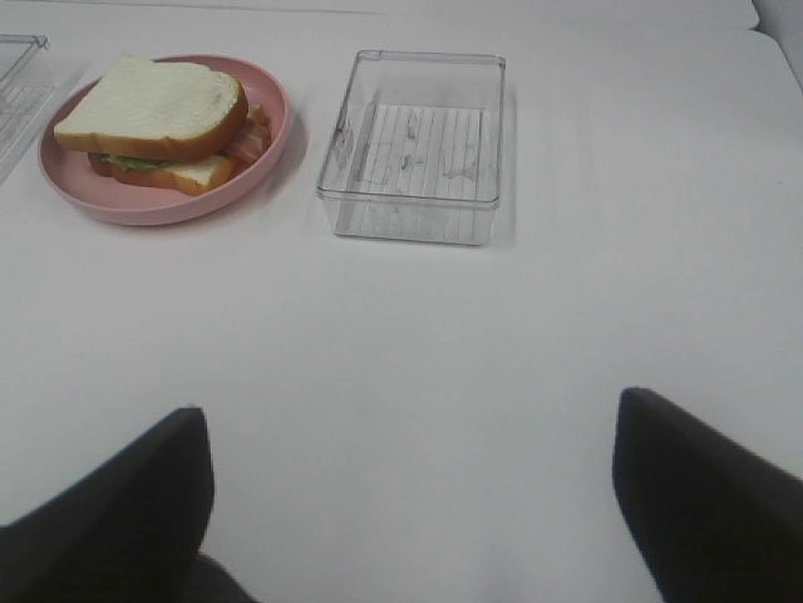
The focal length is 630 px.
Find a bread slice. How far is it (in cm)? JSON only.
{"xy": [171, 112], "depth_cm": 49.6}
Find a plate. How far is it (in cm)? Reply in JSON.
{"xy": [113, 201], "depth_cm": 50.6}
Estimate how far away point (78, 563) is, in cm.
7.4
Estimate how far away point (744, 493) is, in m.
0.081
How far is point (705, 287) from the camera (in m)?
0.445
